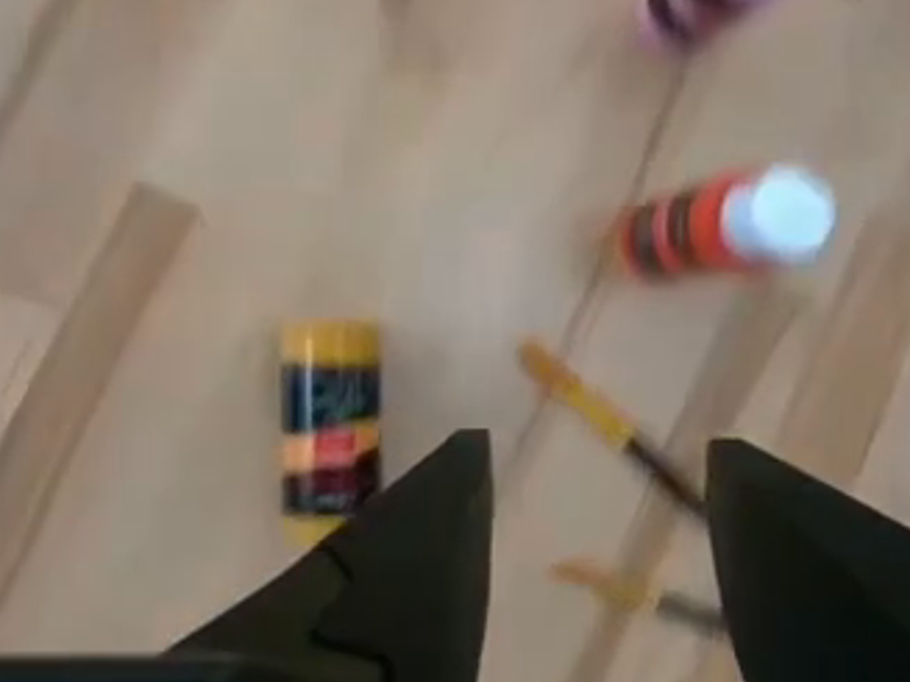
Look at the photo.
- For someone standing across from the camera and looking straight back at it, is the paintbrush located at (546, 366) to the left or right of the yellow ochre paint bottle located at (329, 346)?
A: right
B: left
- B
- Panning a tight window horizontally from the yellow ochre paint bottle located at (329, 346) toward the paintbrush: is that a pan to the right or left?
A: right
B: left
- A
